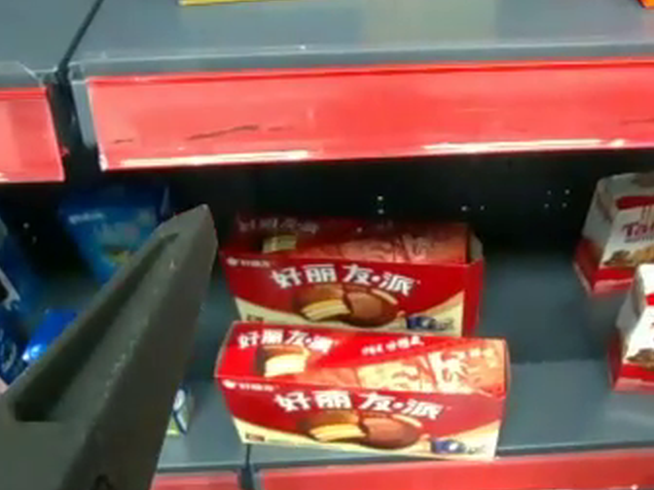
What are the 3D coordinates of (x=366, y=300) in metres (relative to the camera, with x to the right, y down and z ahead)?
(0.042, 0.056, 0.644)

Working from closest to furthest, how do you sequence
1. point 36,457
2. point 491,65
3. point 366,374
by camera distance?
1. point 36,457
2. point 491,65
3. point 366,374

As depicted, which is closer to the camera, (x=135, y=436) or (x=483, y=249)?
(x=135, y=436)

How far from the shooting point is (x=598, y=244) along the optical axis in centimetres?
65.5

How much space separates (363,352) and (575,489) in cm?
27.3

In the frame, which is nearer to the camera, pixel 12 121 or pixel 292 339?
pixel 12 121

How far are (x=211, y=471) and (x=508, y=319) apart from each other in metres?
0.335

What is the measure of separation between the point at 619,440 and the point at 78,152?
1.729ft

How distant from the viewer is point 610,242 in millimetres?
635

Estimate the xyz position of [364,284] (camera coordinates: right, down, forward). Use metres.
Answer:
(0.039, 0.039, 0.627)

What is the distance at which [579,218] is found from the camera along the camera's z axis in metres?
0.748

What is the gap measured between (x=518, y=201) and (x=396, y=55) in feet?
1.739

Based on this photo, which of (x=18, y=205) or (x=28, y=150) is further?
(x=18, y=205)

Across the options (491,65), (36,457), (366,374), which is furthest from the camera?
(366,374)

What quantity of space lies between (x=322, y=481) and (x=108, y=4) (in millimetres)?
458

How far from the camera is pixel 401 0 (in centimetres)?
30.3

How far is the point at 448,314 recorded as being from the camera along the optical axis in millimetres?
638

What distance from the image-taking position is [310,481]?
61.1 cm

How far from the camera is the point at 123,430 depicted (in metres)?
0.089

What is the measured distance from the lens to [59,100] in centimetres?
28.6

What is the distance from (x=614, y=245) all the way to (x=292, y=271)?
0.337m

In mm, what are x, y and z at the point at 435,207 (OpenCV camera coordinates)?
(130, -46, 753)

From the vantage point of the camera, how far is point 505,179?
2.460 feet
